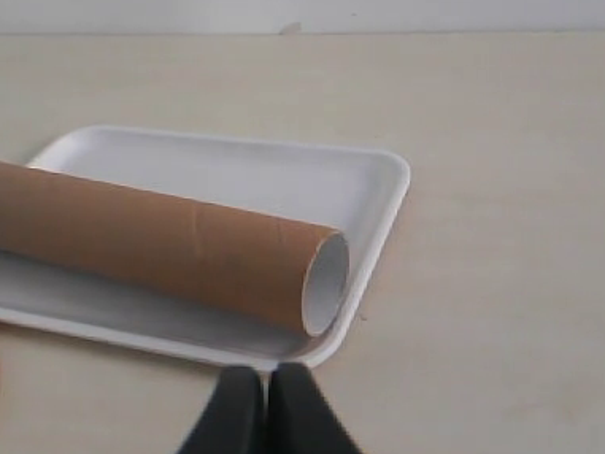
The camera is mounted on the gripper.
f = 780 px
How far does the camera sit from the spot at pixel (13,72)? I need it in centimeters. 72.3 centimeters.
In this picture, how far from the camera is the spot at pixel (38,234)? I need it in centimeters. 41.3 centimeters.
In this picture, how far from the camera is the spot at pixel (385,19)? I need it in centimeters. 68.0 centimeters.
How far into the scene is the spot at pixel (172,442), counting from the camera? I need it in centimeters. 34.9 centimeters.
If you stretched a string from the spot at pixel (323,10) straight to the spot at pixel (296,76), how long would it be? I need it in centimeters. 8.7 centimeters.
